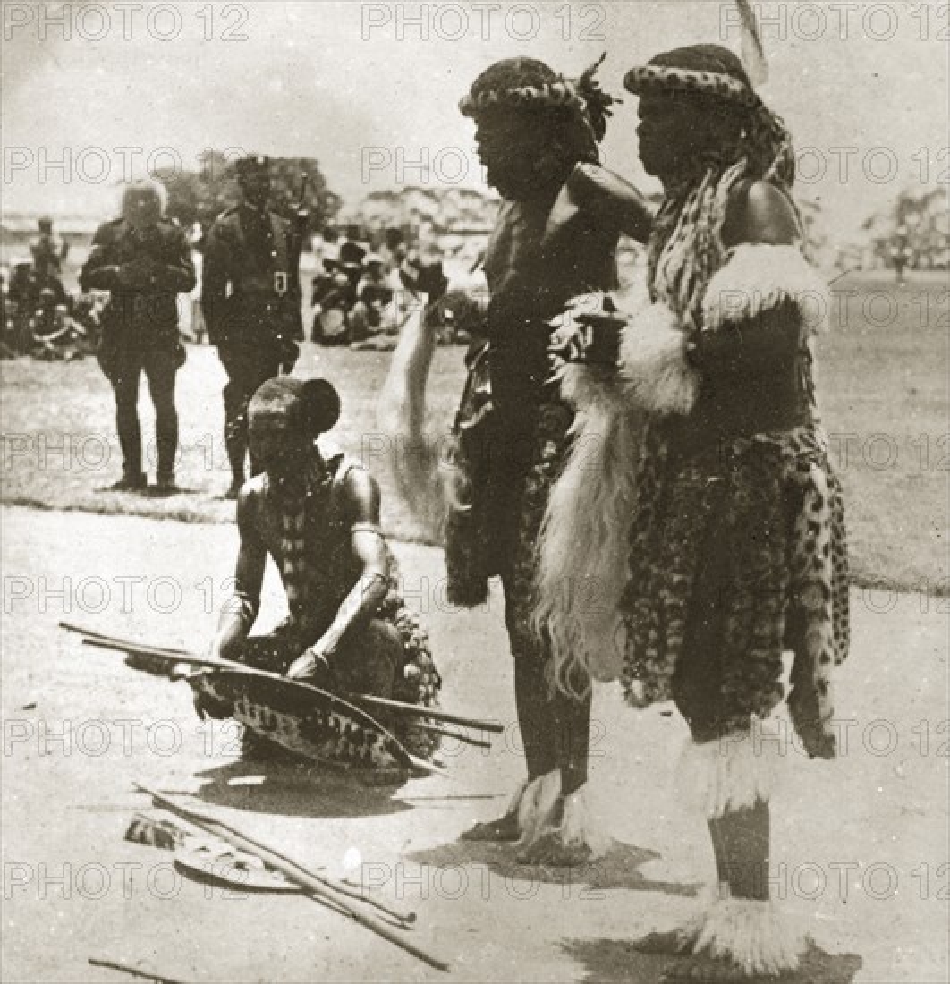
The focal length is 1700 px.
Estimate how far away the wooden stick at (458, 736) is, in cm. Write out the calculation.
Edges: (416, 724), (491, 745)
Actual size ≈ 22.0 cm
Apparent size = √((491 − 416)² + (745 − 724)²) = 78 px
Distance from the camera = focal length × actual size / apparent size = 1700 × 22.0 / 78 = 479.5 cm
